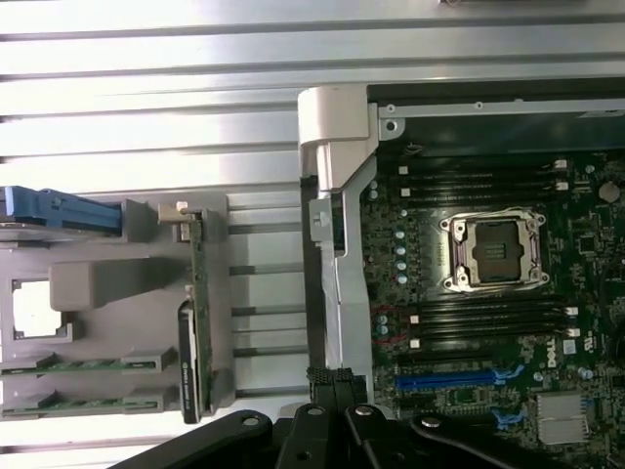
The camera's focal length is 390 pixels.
The depth of the spot at pixel (246,103) is 14.9 in.
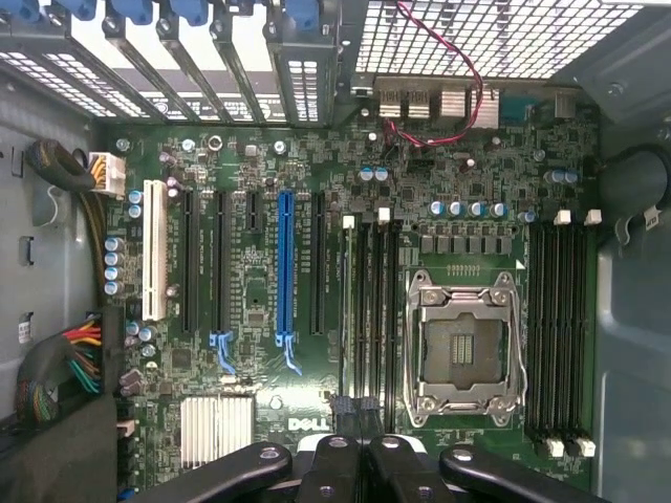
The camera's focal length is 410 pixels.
The depth of the spot at pixel (176,118) is 10.1 in.
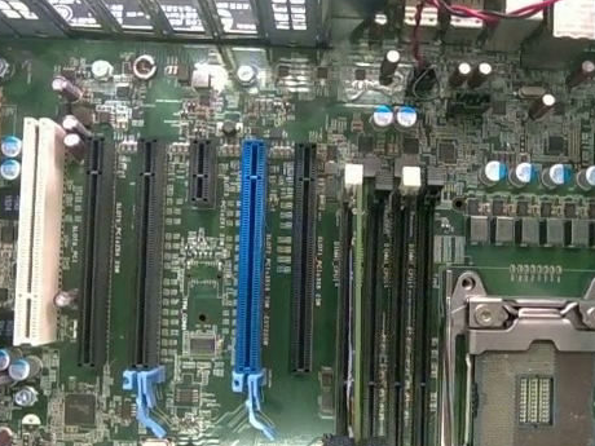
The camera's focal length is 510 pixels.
The depth of the spot at pixel (185,309) is 8.2 in.
